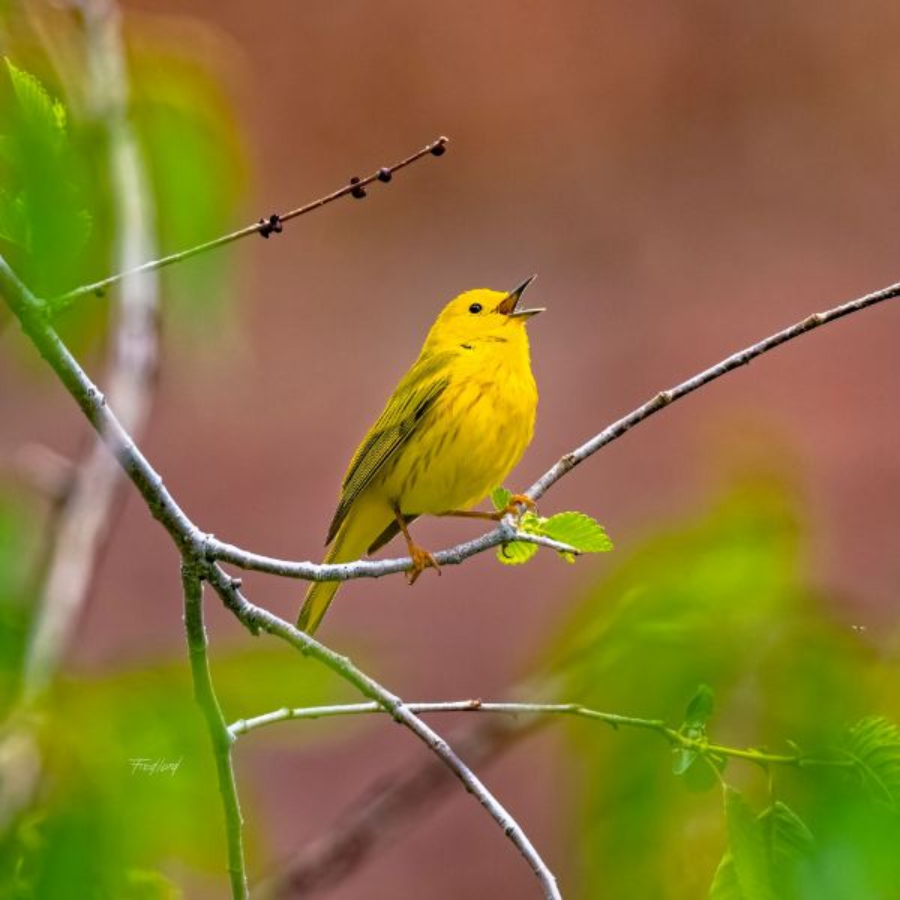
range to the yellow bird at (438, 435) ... 55.1 centimeters
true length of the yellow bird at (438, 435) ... 11.3 centimeters
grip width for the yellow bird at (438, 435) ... 4.7 centimeters
